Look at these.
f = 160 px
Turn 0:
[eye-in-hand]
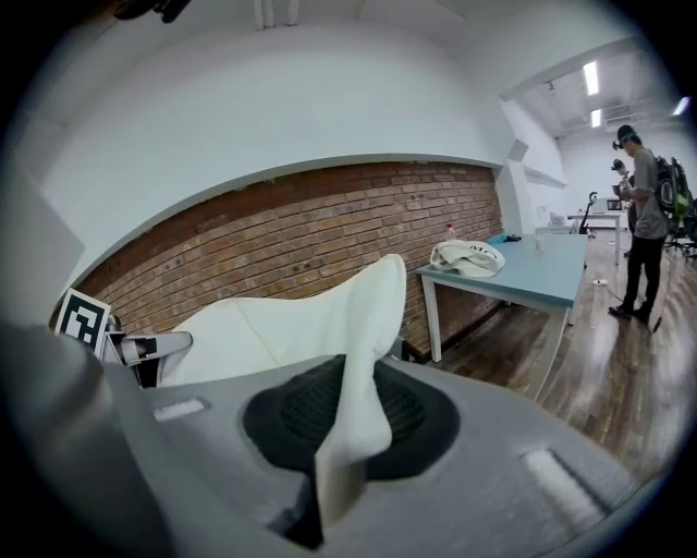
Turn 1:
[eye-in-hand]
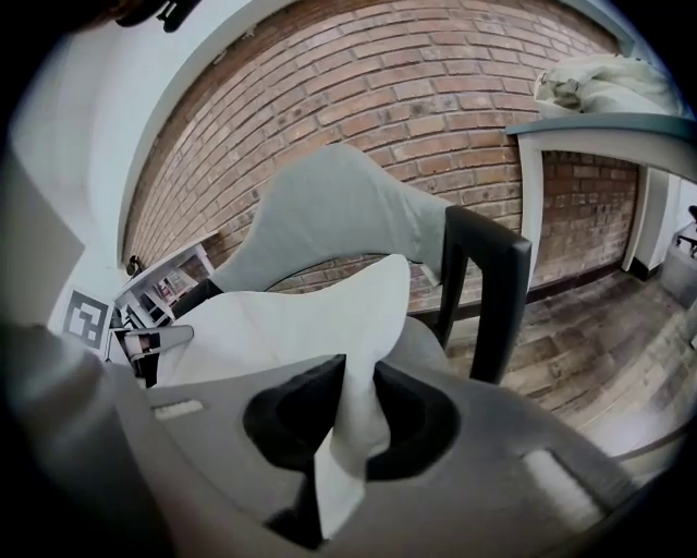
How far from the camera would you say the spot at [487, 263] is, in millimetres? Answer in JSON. {"estimate_mm": 96}
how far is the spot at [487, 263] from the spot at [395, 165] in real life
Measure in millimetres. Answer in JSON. {"estimate_mm": 469}
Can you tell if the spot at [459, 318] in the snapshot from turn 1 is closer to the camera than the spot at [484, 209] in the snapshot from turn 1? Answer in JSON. {"estimate": false}
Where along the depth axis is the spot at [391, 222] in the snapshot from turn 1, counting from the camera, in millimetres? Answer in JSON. {"estimate_mm": 283}
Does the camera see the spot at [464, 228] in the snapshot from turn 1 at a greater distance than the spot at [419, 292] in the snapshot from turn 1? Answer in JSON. {"estimate": false}
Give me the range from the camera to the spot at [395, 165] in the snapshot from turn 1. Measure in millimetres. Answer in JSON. {"estimate_mm": 432}
